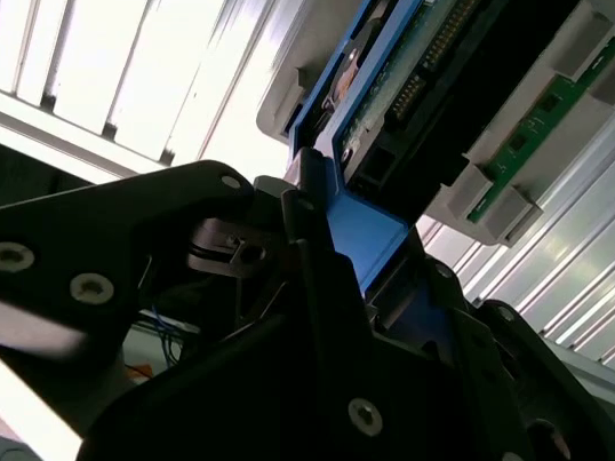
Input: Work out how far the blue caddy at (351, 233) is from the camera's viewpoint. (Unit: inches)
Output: 5.4 inches
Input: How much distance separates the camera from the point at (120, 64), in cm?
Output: 28.0 centimeters
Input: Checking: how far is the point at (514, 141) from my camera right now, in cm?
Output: 29.3 centimeters
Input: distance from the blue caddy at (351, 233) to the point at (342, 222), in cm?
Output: 0.5 centimeters
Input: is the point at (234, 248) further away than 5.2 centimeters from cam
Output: yes
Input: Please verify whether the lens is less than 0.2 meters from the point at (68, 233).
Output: yes
